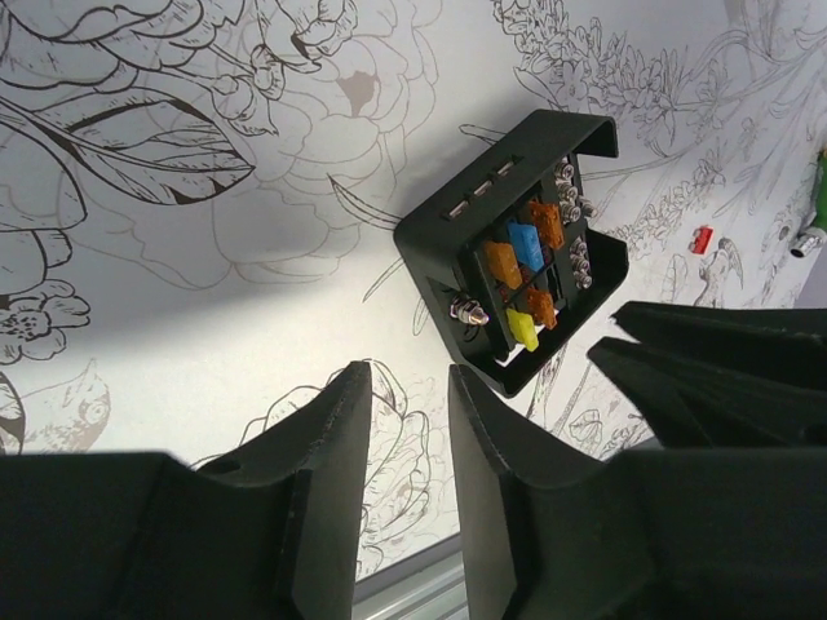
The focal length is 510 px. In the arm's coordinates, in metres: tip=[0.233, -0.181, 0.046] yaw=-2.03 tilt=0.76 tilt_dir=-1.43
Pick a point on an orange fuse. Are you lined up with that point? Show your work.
Orange fuse: pixel (544, 212)
Spot straight below the gripper: (322, 319)
Error right in the picture: about 0.077 m
Error up in the picture: about 0.031 m
Picture right, in the arm's axes = (cos(yaw), sin(yaw)) = (cos(-2.03), sin(-2.03)) = (-0.443, -0.896)
Picture up, in the arm's axes = (-sin(yaw), cos(yaw)) = (0.896, -0.443)
Move = error right * picture right + error up * picture up = 0.077 * (-0.443, -0.896) + 0.031 * (0.896, -0.443) = (-0.006, -0.083) m
Target = tip + move = (0.233, -0.181) + (-0.006, -0.083) = (0.227, -0.264) m
Distance to move = sqrt((-0.006)^2 + (-0.083)^2) = 0.083 m
Lined up (within 0.02 m)? 0.083 >= 0.02, so no
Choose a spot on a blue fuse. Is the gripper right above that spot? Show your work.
Blue fuse: pixel (523, 235)
Spot straight below the gripper: (322, 319)
Error right in the picture: about 0.065 m
Error up in the picture: about 0.025 m
Picture right, in the arm's axes = (cos(yaw), sin(yaw)) = (cos(-2.03), sin(-2.03)) = (-0.443, -0.896)
Picture up, in the arm's axes = (-sin(yaw), cos(yaw)) = (0.896, -0.443)
Move = error right * picture right + error up * picture up = 0.065 * (-0.443, -0.896) + 0.025 * (0.896, -0.443) = (-0.006, -0.069) m
Target = tip + move = (0.233, -0.181) + (-0.006, -0.069) = (0.227, -0.250) m
Distance to move = sqrt((-0.006)^2 + (-0.069)^2) = 0.069 m
Lined up (within 0.02 m)? 0.069 >= 0.02, so no
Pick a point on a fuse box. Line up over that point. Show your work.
Fuse box: pixel (507, 261)
Spot straight below the gripper: (322, 319)
Error right in the picture: about 0.056 m
Error up in the picture: about 0.018 m
Picture right, in the arm's axes = (cos(yaw), sin(yaw)) = (cos(-2.03), sin(-2.03)) = (-0.443, -0.896)
Picture up, in the arm's axes = (-sin(yaw), cos(yaw)) = (0.896, -0.443)
Move = error right * picture right + error up * picture up = 0.056 * (-0.443, -0.896) + 0.018 * (0.896, -0.443) = (-0.009, -0.058) m
Target = tip + move = (0.233, -0.181) + (-0.009, -0.058) = (0.224, -0.239) m
Distance to move = sqrt((-0.009)^2 + (-0.058)^2) = 0.059 m
Already lined up (within 0.02 m)? 0.059 >= 0.02, so no
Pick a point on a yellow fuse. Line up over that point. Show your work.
Yellow fuse: pixel (521, 323)
Spot straight below the gripper: (322, 319)
Error right in the picture: about 0.070 m
Error up in the picture: about -0.012 m
Picture right, in the arm's axes = (cos(yaw), sin(yaw)) = (cos(-2.03), sin(-2.03)) = (-0.443, -0.896)
Picture up, in the arm's axes = (-sin(yaw), cos(yaw)) = (0.896, -0.443)
Move = error right * picture right + error up * picture up = 0.070 * (-0.443, -0.896) + (-0.012) * (0.896, -0.443) = (-0.042, -0.057) m
Target = tip + move = (0.233, -0.181) + (-0.042, -0.057) = (0.191, -0.238) m
Distance to move = sqrt((-0.042)^2 + (-0.057)^2) = 0.071 m
Already lined up (within 0.02 m)? 0.071 >= 0.02, so no
